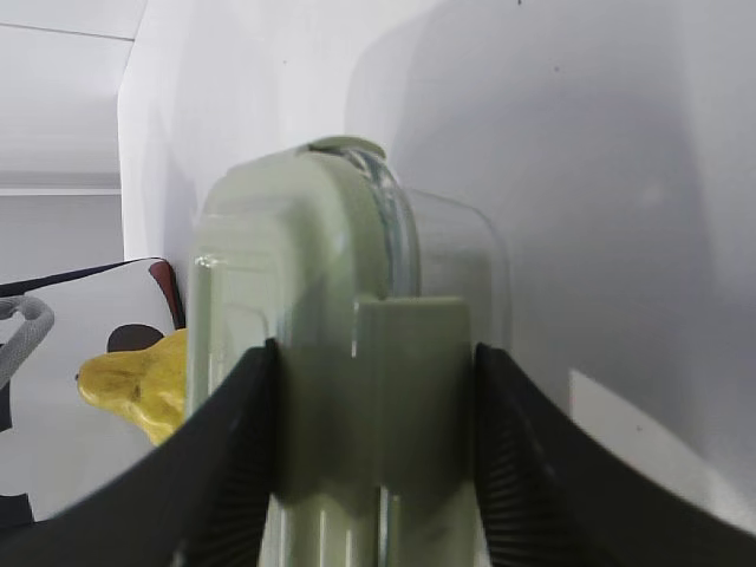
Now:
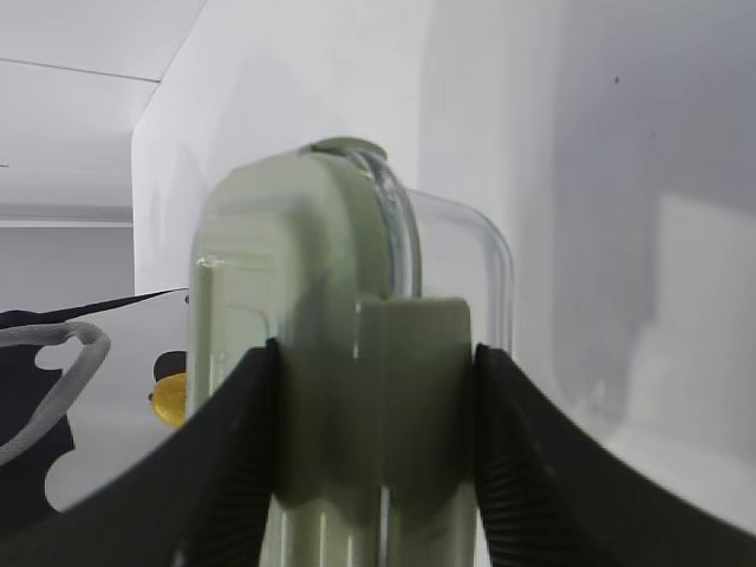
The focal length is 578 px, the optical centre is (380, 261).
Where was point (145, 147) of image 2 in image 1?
[128, 111]
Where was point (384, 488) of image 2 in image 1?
moved
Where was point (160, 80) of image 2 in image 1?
[133, 39]
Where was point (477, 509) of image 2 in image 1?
on the gripper
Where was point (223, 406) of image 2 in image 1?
on the gripper
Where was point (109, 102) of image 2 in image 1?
[87, 63]
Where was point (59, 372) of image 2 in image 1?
[2, 347]
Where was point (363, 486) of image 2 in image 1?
moved
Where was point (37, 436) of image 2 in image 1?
out of view
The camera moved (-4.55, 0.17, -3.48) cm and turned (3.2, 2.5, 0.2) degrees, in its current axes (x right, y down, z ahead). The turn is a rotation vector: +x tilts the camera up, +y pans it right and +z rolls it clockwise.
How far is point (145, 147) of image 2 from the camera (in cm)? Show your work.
Same point in image 1: (128, 111)
Lens distortion: small
With the camera's turn undone = (128, 111) rotated by (-3.2, -2.5, -0.2) degrees = (100, 143)
Shift in x = 100 - 145 = -45 px
Pixels from centre = 100 - 380 = -280 px
Depth = (focal length · move right - pixels from centre · move ahead) / shift = (578 · (-4.55) - (-280) · (-3.48)) / (-45) = (-2629.9 - 974.4) / (-45) = -3604.3 / (-45) = 80.1 cm
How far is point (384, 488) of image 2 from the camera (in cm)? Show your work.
Same point in image 1: it moved, so can't triangulate
Depth by eye ≈ 9.4 cm
